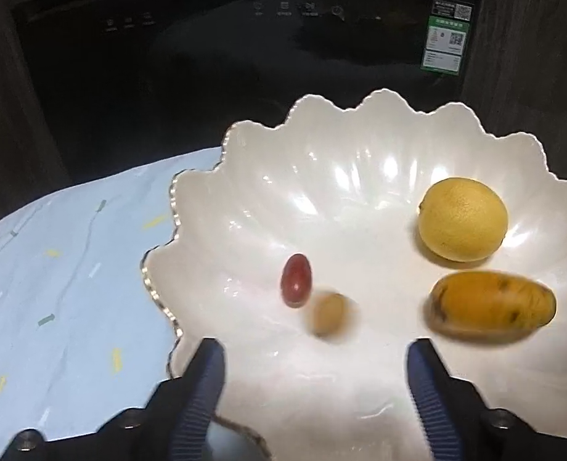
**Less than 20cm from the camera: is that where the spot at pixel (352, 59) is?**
No

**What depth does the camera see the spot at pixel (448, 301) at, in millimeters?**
193mm from the camera.

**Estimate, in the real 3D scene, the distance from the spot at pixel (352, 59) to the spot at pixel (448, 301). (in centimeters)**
Approximately 30cm.

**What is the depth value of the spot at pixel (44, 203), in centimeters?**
Close to 32cm.

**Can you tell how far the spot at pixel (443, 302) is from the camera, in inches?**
8in, roughly.

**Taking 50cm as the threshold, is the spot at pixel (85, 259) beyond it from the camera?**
No

